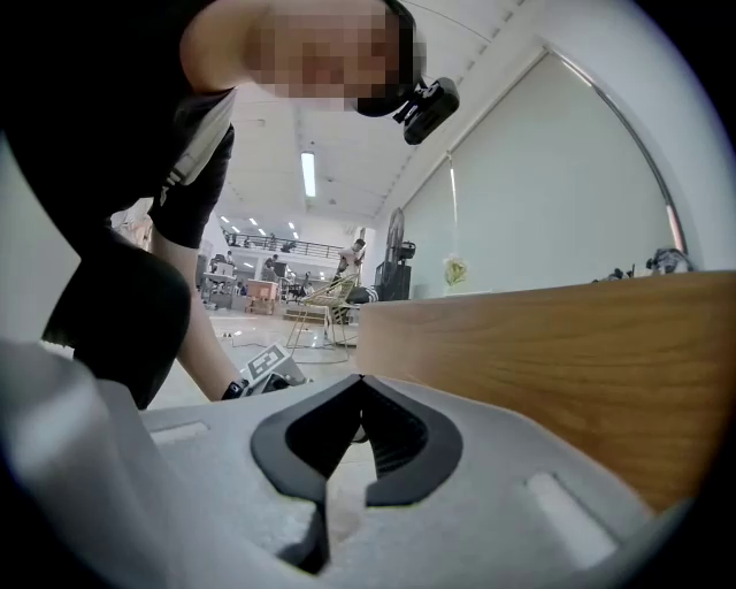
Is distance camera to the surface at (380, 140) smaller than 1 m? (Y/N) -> N
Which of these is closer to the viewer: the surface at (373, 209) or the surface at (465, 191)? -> the surface at (465, 191)
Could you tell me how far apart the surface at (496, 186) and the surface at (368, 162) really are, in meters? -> 2.26 m
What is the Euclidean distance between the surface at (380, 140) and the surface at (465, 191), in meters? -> 1.65 m
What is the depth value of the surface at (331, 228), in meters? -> 4.17 m
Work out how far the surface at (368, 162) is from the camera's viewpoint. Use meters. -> 2.56 m
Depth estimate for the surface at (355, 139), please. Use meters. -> 2.09 m
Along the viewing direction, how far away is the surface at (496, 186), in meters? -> 1.09 m
